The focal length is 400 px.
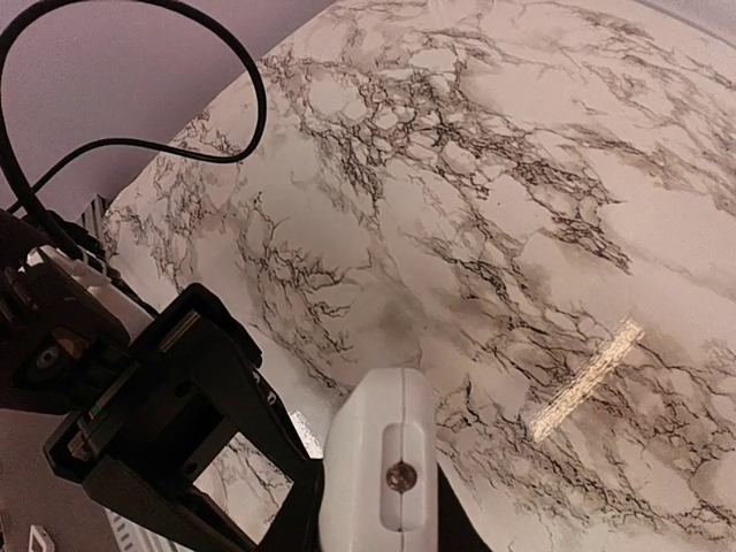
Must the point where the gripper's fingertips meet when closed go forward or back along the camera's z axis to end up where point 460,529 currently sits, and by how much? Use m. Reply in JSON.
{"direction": "back", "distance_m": 0.033}

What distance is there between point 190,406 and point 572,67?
407mm

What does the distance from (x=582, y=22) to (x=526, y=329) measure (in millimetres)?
349

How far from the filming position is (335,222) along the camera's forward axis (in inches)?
13.31

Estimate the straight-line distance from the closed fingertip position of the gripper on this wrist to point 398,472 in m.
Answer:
0.04

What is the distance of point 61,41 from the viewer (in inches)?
14.85

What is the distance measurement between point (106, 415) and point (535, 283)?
0.25 metres

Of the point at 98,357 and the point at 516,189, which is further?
the point at 516,189

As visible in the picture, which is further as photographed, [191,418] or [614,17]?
[614,17]

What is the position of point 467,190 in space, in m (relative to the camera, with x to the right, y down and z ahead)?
(0.086, -0.065, 0.300)

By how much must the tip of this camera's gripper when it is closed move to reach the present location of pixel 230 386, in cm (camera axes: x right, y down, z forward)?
(-4.6, -1.3, 3.2)

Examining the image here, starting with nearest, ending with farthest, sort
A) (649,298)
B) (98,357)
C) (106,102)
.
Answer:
(98,357)
(649,298)
(106,102)

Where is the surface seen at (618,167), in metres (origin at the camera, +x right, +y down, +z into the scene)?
(0.202, -0.082, 0.256)

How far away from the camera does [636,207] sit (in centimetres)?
24.0

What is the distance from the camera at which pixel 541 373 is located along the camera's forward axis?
0.747ft

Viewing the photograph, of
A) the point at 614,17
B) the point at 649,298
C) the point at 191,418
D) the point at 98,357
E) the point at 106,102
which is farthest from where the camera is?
the point at 106,102

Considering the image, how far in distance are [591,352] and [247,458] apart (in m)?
0.26

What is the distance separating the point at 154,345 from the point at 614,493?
25.8cm

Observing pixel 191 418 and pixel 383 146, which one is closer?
pixel 191 418

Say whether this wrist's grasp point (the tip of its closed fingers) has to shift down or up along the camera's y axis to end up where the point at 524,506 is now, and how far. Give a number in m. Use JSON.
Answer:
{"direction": "down", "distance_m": 0.091}

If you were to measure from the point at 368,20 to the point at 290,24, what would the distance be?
0.503ft

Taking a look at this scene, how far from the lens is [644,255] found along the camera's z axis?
22.6cm

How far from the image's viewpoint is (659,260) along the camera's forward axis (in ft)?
0.72

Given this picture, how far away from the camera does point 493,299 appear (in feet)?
0.85

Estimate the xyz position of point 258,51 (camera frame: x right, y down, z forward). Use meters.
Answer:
(-0.156, -0.345, 0.538)

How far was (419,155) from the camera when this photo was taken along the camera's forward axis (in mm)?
333

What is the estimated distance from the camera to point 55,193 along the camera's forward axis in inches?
20.79
